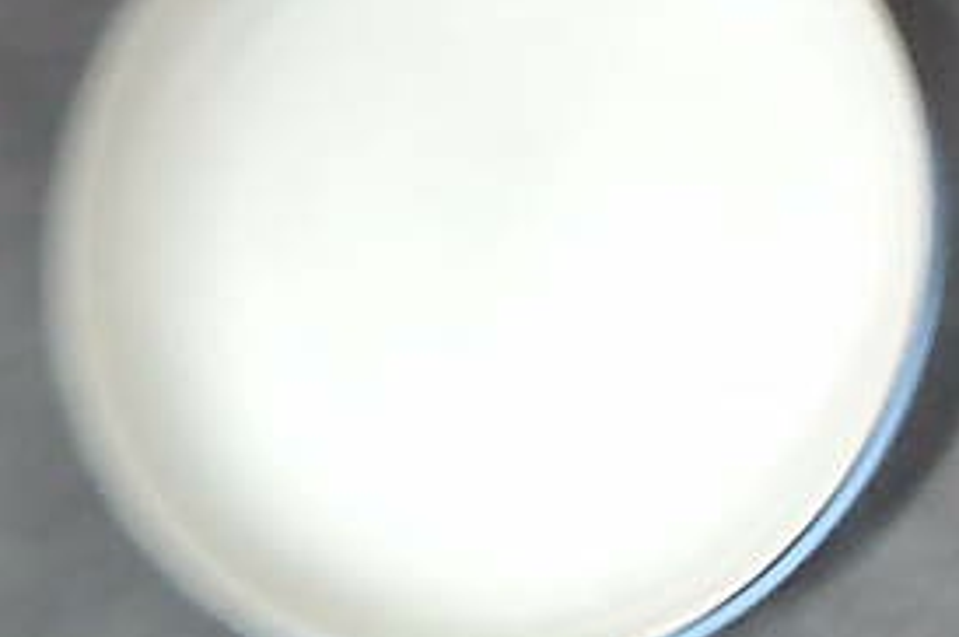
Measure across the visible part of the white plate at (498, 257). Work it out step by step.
Actual size ≈ 21.3 cm
Edges: (50, 245), (939, 245)
Size in pixels = 939 − 50 = 889 px
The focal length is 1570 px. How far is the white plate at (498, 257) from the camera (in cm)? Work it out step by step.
Distance = focal length × actual size / size in pixels = 1570 × 21.3 / 889 = 37.6 cm
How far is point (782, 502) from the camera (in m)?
0.333
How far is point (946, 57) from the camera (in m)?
0.358
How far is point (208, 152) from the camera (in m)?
0.394
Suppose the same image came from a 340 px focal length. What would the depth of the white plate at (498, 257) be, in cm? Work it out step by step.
Distance = focal length × actual size / size in pixels = 340 × 21.3 / 889 = 8.1 cm
